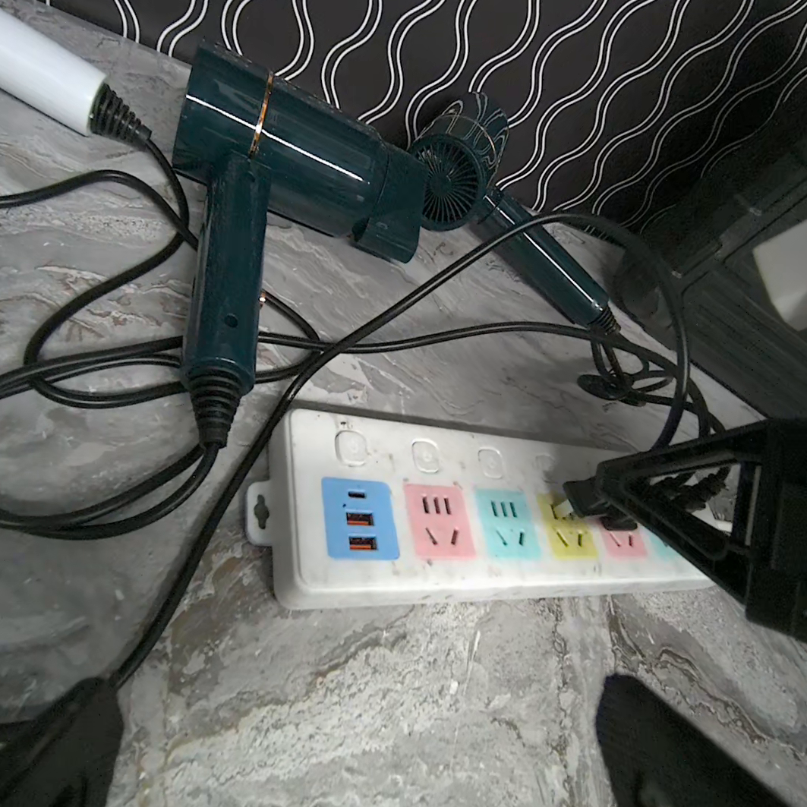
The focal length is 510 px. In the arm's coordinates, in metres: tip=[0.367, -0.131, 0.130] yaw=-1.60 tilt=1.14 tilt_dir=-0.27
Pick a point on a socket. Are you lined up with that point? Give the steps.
Socket: at (562, 510)
Spot straight below the gripper: (210, 751)
Error right in the picture ~ 0.165 m
Error up in the picture ~ 0.108 m
Picture right, in the arm's axes = (cos(yaw), sin(yaw)) = (cos(-1.60), sin(-1.60)) = (-0.029, -1.000)
Picture up, in the arm's axes = (-sin(yaw), cos(yaw)) = (1.000, -0.029)
Move = error right * picture right + error up * picture up = 0.165 * (-0.029, -1.000) + 0.108 * (1.000, -0.029) = (0.103, -0.168) m
New position = tip + move = (0.367, -0.131) + (0.103, -0.168) = (0.470, -0.299) m
Length of the move = sqrt(0.103**2 + (-0.168)**2) = 0.197 m
Lined up (within 0.02 m)? 0.197 >= 0.02, so no
